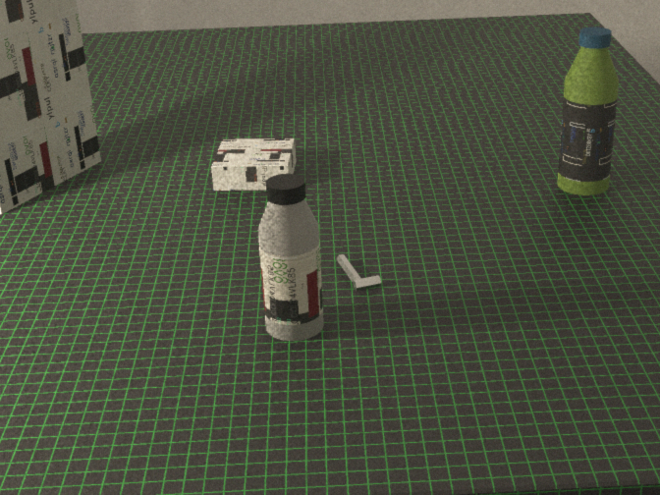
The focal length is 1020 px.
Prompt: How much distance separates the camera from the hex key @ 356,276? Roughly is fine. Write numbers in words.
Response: eighty-eight centimetres

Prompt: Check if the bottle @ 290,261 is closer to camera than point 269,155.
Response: yes

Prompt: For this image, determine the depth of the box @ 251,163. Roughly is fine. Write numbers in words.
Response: one hundred six centimetres

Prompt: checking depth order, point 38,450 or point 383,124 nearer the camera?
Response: point 38,450

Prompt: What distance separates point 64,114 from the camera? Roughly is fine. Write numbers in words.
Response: one hundred nine centimetres

